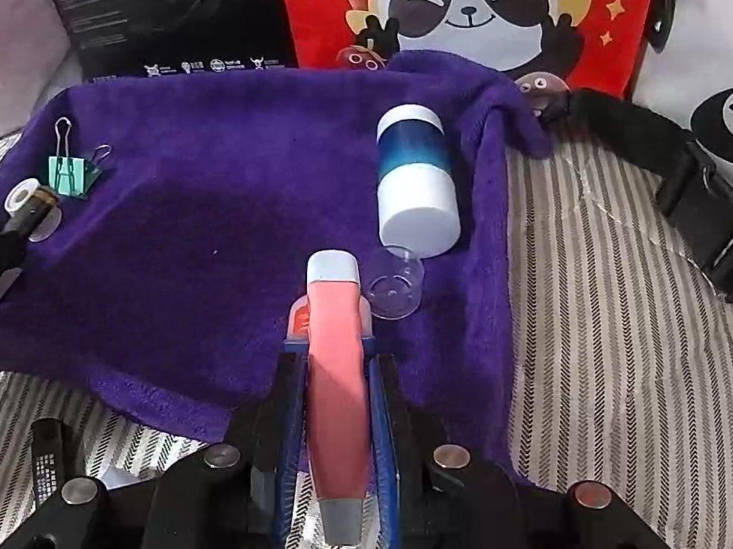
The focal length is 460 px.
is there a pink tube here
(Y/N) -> Y
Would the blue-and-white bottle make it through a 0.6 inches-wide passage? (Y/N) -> N
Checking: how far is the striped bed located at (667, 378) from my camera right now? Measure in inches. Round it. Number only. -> 6
